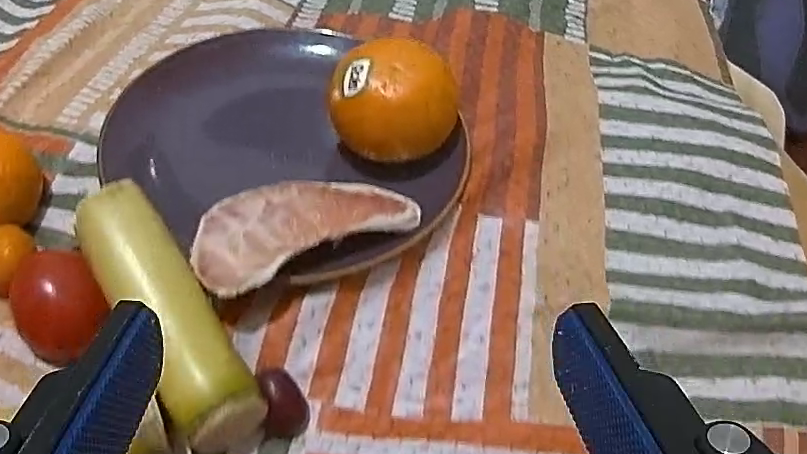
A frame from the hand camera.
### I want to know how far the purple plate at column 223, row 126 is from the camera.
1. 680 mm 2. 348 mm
2

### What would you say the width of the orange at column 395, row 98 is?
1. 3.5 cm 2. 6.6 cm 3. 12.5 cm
2

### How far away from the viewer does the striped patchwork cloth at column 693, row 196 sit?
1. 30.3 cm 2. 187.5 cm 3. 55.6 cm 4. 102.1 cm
1

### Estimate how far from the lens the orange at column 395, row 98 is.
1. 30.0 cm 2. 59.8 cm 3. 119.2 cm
1

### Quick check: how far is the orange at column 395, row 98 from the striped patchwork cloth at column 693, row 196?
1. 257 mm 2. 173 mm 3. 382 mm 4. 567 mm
2

